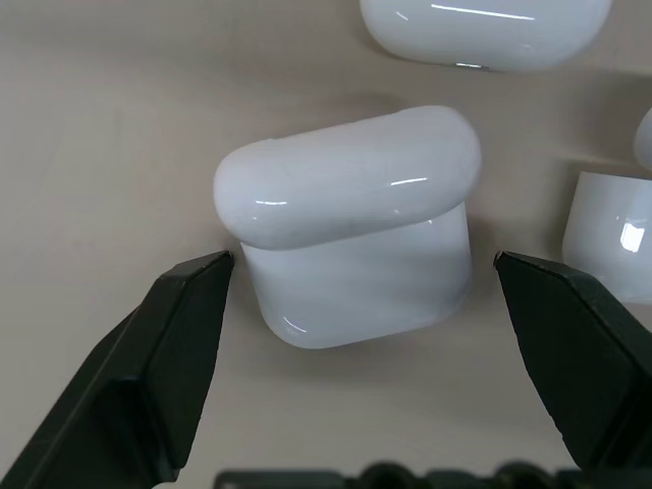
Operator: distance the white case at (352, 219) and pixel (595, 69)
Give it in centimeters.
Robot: About 6.6 cm, straight-line.
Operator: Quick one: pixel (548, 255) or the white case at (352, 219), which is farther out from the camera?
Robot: Pixel (548, 255) is more distant.
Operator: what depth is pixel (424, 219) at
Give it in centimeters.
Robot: It's 8.2 cm away.
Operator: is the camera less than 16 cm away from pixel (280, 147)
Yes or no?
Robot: Yes
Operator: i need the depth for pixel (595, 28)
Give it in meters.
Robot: 0.073 m from the camera.
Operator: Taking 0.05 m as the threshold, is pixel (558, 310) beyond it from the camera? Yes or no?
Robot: Yes
